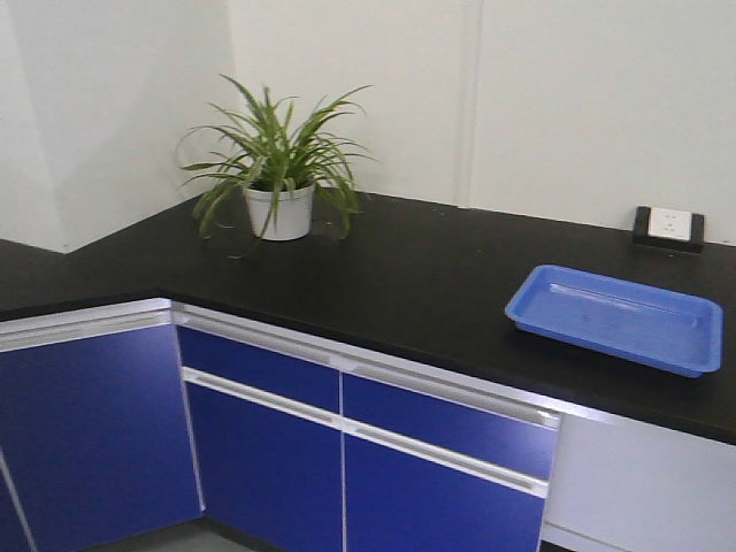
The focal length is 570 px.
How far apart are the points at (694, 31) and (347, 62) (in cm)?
81.1
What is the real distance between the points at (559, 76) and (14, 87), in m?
1.184
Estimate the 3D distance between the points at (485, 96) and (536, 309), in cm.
62.1
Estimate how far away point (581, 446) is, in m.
1.297
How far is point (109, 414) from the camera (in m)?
1.236
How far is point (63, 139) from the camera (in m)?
1.257
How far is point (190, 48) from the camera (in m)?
1.628
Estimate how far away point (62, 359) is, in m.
1.139
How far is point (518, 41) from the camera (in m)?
1.355
